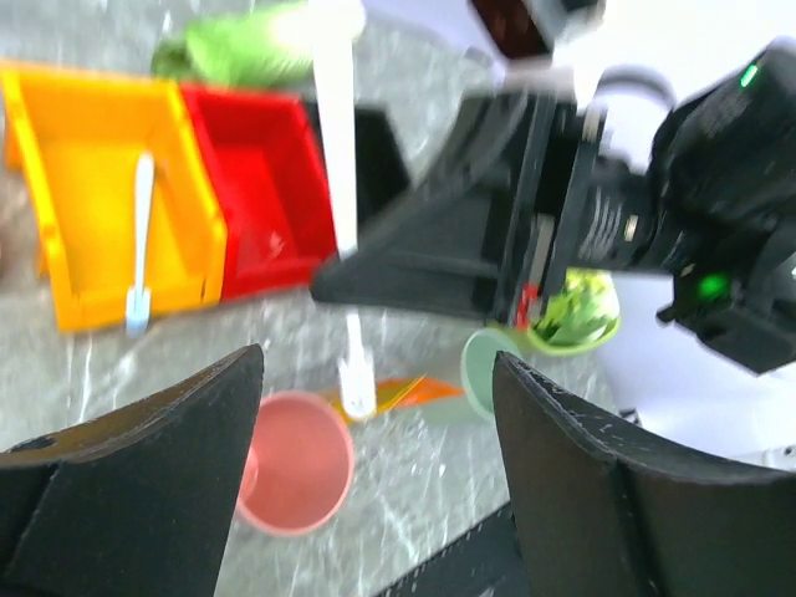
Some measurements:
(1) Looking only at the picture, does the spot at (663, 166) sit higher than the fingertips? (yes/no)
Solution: Yes.
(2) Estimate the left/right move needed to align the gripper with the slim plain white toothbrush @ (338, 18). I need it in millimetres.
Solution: 16 to the left
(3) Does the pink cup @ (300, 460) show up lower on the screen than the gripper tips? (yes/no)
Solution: Yes.
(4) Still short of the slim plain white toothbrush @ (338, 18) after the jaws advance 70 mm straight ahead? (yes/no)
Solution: Yes.
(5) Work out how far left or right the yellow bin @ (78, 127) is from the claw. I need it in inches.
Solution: 9.9 to the left
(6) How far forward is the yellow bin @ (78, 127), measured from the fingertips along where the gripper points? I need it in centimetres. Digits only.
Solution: 26.8
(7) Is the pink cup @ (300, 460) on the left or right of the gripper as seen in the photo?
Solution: left
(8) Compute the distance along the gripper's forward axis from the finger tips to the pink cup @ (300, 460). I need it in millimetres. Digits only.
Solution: 60
